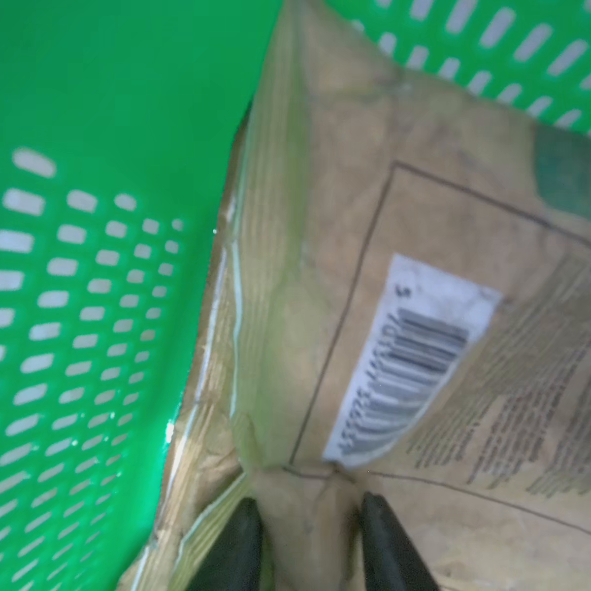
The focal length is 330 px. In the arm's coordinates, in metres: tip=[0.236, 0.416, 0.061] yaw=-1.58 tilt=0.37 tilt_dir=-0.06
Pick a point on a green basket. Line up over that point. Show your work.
Green basket: at (42, 124)
Where the gripper would land: (315, 504)
Offset right in the image ≈ -0.046 m
Offset up in the image ≈ 0.083 m
Image right, in the arm's axes = (cos(yaw), sin(yaw)) = (cos(-1.58), sin(-1.58)) = (-0.009, -1.000)
Image up, in the arm's axes = (-sin(yaw), cos(yaw)) = (1.000, -0.009)
Move = offset right × image right + offset up × image up = -0.046 × (-0.009, -1.000) + 0.083 × (1.000, -0.009) = (0.083, 0.045) m
Goal = tip + move = (0.236, 0.416) + (0.083, 0.045) = (0.319, 0.461) m
Distance to move = √(0.083² + 0.045²) = 0.094 m
Already lined up (within 0.02 m)? 0.094 ≥ 0.02, so no
